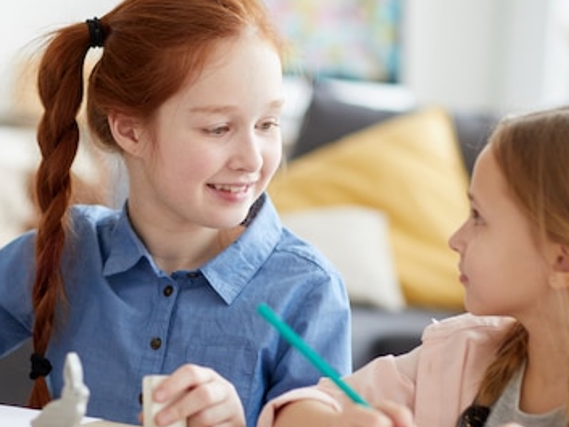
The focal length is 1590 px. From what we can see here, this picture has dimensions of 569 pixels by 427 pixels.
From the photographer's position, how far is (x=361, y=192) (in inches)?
131

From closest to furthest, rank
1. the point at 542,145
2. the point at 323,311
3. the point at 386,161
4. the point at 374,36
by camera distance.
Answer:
the point at 542,145 → the point at 323,311 → the point at 386,161 → the point at 374,36

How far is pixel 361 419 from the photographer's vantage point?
101 cm

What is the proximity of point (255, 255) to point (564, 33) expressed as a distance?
359cm

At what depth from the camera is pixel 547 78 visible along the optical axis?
501 centimetres

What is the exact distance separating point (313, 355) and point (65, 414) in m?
0.17

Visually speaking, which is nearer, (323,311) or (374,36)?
(323,311)

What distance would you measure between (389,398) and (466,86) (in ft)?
12.9

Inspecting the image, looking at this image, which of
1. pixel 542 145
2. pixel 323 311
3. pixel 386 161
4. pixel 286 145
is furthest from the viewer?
pixel 286 145

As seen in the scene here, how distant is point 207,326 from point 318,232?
164 centimetres

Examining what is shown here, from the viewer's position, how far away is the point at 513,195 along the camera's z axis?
47.5 inches

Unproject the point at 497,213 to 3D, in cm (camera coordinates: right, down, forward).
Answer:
(16, 0, 121)

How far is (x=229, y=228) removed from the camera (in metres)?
1.59

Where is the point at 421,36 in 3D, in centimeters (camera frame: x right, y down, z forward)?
(43, -56, 502)

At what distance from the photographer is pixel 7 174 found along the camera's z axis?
10.9ft

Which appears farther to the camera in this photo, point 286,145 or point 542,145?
point 286,145

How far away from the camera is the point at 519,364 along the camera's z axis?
125 cm

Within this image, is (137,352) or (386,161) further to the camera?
(386,161)

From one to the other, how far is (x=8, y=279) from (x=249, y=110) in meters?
0.32

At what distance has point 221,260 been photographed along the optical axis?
61.5 inches

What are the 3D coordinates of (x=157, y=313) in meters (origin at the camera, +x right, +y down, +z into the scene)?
(-0.13, 0.10, 1.57)

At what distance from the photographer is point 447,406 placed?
1257 mm

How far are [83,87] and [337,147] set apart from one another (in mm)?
1795
